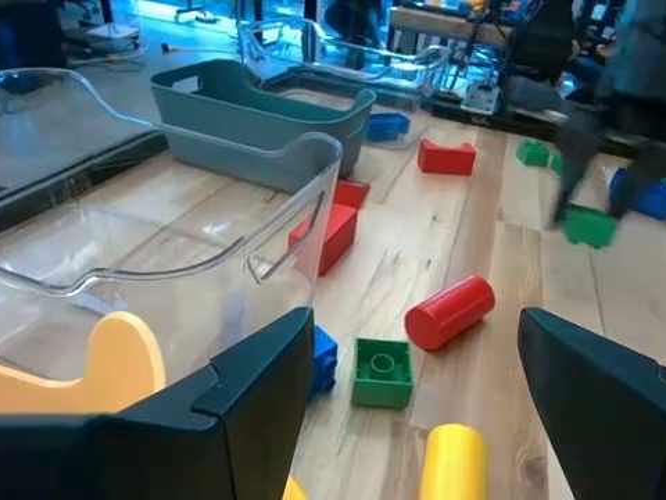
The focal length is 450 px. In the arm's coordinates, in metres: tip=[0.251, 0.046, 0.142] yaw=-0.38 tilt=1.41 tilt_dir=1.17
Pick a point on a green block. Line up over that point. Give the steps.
Green block: pixel (382, 372)
Spot straight below the gripper: below the image
Gap right in the image: about 0.005 m
Gap up in the image: about 0.092 m
Image right, in the arm's axes = (cos(yaw), sin(yaw)) = (cos(-0.38), sin(-0.38)) = (0.929, -0.371)
Image up, in the arm's axes = (-sin(yaw), cos(yaw)) = (0.371, 0.929)
Move = gap right * image right + gap up * image up = 0.005 * (0.929, -0.371) + 0.092 * (0.371, 0.929) = (0.039, 0.084) m
Goal = tip + move = (0.251, 0.046) + (0.039, 0.084) = (0.290, 0.130) m
Distance to move = sqrt(0.039^2 + 0.084^2) = 0.093 m
Lined up to begin with (within 0.02 m)? 0.093 >= 0.02, so no
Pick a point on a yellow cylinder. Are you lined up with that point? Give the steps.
Yellow cylinder: pixel (457, 467)
Spot straight below the gripper: below the image
Gap right in the image: about 0.035 m
Gap up in the image: about 0.036 m
Image right, in the arm's axes = (cos(yaw), sin(yaw)) = (cos(-0.38), sin(-0.38)) = (0.929, -0.371)
Image up, in the arm's axes = (-sin(yaw), cos(yaw)) = (0.371, 0.929)
Move = gap right * image right + gap up * image up = 0.035 * (0.929, -0.371) + 0.036 * (0.371, 0.929) = (0.046, 0.020) m
Goal = tip + move = (0.251, 0.046) + (0.046, 0.020) = (0.297, 0.066) m
Distance to move = sqrt(0.046^2 + 0.020^2) = 0.050 m
Lined up (within 0.02 m)? 0.050 >= 0.02, so no
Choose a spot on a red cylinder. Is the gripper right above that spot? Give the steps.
Red cylinder: pixel (457, 307)
Spot straight below the gripper: below the image
Gap right in the image: about 0.051 m
Gap up in the image: about 0.146 m
Image right, in the arm's axes = (cos(yaw), sin(yaw)) = (cos(-0.38), sin(-0.38)) = (0.929, -0.371)
Image up, in the arm's axes = (-sin(yaw), cos(yaw)) = (0.371, 0.929)
Move = gap right * image right + gap up * image up = 0.051 * (0.929, -0.371) + 0.146 * (0.371, 0.929) = (0.102, 0.117) m
Goal = tip + move = (0.251, 0.046) + (0.102, 0.117) = (0.353, 0.163) m
Distance to move = sqrt(0.102^2 + 0.117^2) = 0.155 m
Lined up (within 0.02 m)? 0.155 >= 0.02, so no
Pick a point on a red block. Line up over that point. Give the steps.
Red block: pixel (441, 160)
Spot straight below the gripper: below the image
Gap right in the image: about 0.075 m
Gap up in the image: about 0.420 m
Image right, in the arm's axes = (cos(yaw), sin(yaw)) = (cos(-0.38), sin(-0.38)) = (0.929, -0.371)
Image up, in the arm's axes = (-sin(yaw), cos(yaw)) = (0.371, 0.929)
Move = gap right * image right + gap up * image up = 0.075 * (0.929, -0.371) + 0.420 * (0.371, 0.929) = (0.225, 0.362) m
Goal = tip + move = (0.251, 0.046) + (0.225, 0.362) = (0.476, 0.408) m
Distance to move = sqrt(0.225^2 + 0.362^2) = 0.426 m
Lined up to begin with (within 0.02 m)? 0.426 >= 0.02, so no
